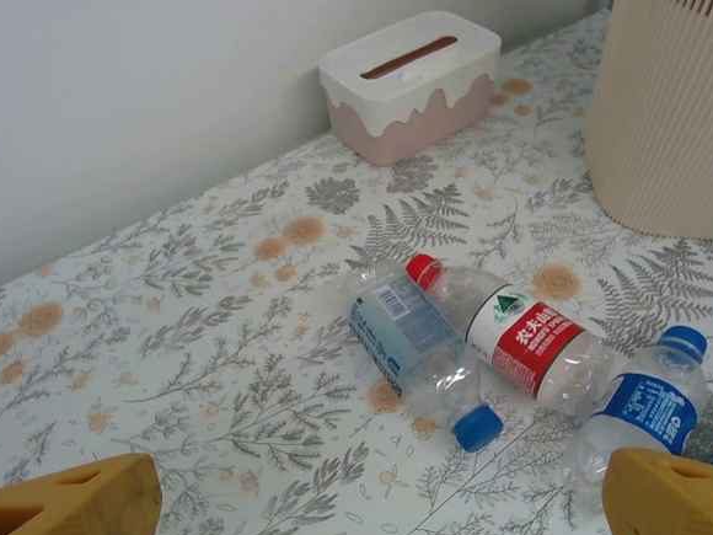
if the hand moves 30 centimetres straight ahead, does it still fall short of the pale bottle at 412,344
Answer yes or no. No.
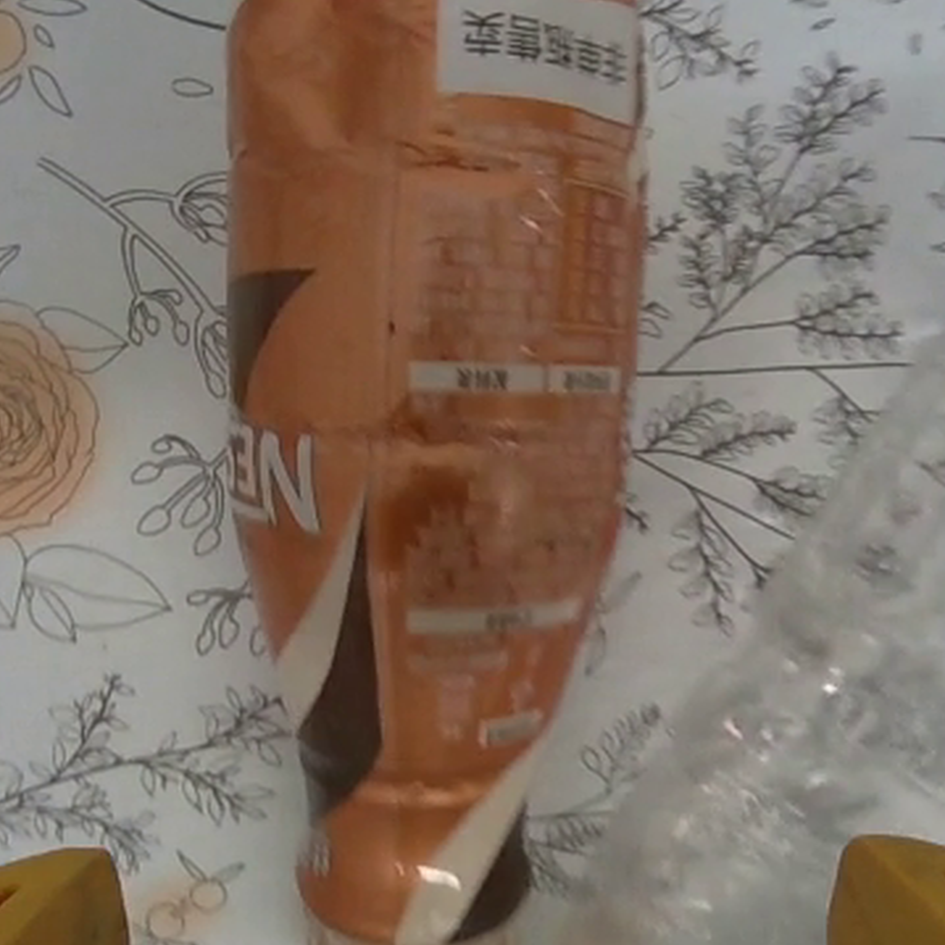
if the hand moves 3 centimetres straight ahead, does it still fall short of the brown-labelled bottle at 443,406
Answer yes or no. Yes.
